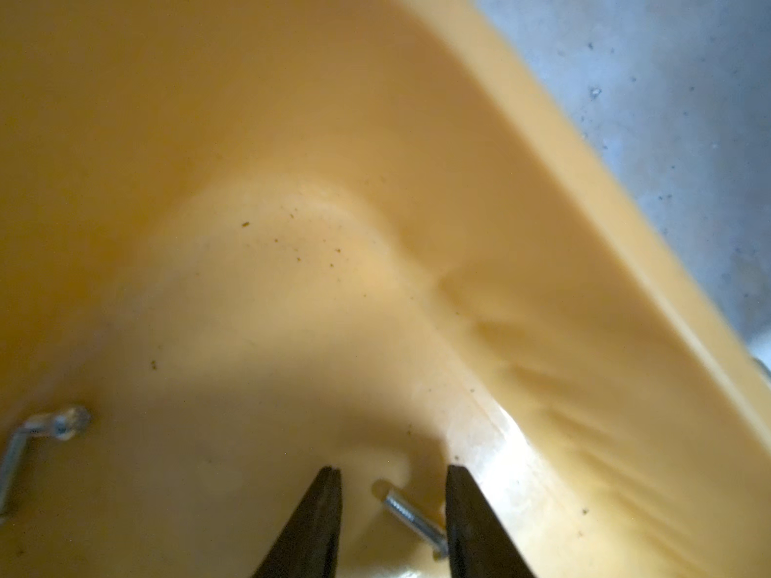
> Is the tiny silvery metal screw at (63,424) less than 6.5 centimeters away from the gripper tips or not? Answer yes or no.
No
